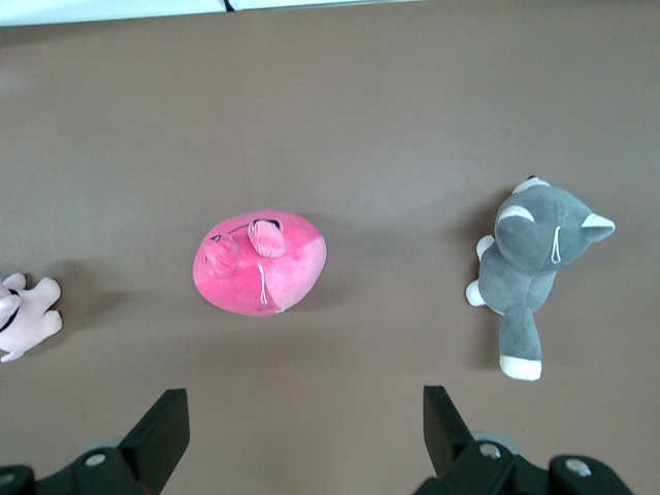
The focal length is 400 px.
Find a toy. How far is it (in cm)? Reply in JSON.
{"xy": [260, 260], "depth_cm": 49.0}
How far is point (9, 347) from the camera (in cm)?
61.2
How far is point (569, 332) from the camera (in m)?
0.628
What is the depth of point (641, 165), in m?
0.609
